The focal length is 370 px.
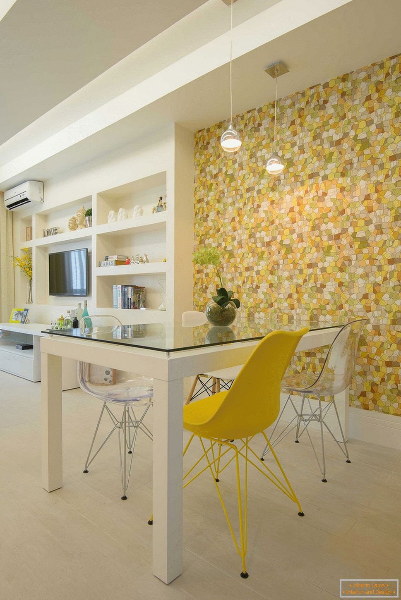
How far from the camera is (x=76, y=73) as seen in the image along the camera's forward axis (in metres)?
2.74

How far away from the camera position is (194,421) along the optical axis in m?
1.52

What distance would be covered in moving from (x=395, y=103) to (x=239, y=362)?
88.3 inches

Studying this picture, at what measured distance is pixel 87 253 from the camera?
5000 millimetres

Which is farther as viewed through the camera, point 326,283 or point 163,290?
point 163,290

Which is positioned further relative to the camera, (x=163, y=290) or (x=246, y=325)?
(x=163, y=290)

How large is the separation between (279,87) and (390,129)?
0.95 metres

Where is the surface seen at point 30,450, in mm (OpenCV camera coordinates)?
(-1112, 987, 2432)

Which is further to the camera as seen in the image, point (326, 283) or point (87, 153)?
point (87, 153)

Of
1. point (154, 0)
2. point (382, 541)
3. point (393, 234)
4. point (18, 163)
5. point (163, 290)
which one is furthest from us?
point (18, 163)

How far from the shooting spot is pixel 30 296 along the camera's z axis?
247 inches

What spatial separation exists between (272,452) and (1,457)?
175 cm

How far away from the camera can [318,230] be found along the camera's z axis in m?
2.97

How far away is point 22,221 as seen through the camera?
633 centimetres

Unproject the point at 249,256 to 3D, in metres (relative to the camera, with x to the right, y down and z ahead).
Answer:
(0.45, -0.39, 3.40)

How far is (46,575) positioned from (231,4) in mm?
3146

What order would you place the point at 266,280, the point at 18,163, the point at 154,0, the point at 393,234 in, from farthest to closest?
the point at 18,163
the point at 266,280
the point at 393,234
the point at 154,0

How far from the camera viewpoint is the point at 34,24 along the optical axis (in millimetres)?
2213

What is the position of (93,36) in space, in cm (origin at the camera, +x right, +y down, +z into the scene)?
(-67, -165, 233)

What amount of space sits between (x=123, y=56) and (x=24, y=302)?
4.85 metres

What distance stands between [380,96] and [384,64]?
0.21 meters

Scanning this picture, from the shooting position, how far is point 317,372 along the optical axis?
2803 mm

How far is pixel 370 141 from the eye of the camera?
271cm
